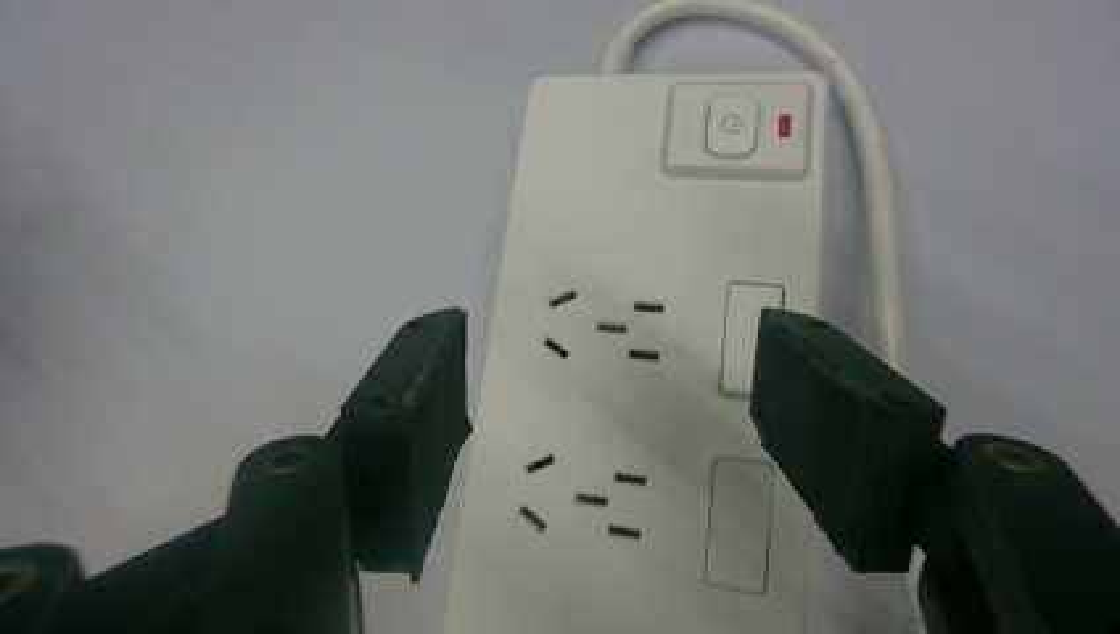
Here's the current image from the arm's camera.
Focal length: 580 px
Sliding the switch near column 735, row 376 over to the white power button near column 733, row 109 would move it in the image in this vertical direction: up.
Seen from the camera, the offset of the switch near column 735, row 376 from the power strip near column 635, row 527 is 2.5 centimeters right, 3.5 centimeters up and 0.4 centimeters forward.
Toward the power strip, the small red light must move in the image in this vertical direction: down.
